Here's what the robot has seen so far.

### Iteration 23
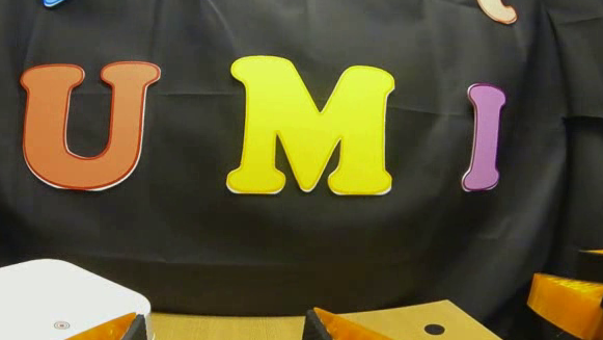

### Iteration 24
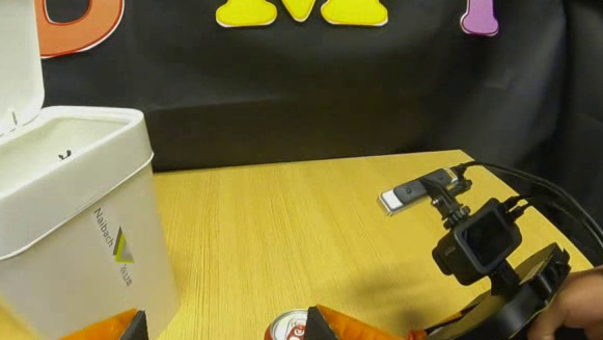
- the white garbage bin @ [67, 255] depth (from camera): 184mm
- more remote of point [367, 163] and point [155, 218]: Point [367, 163]
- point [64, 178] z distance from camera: 174mm
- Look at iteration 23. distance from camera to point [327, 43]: 644mm
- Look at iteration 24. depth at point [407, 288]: 416mm
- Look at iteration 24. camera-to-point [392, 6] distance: 584mm
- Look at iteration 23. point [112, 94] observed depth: 540mm
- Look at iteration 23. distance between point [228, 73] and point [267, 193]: 269mm
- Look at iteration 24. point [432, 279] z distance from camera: 426mm
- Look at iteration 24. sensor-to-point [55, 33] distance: 440mm
